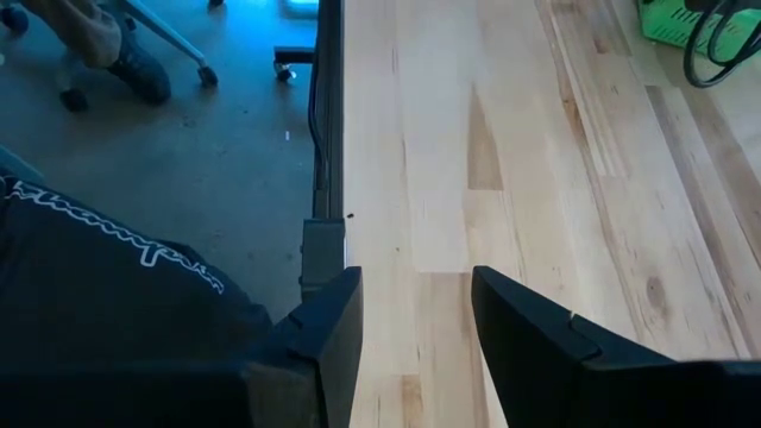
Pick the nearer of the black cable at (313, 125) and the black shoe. black cable
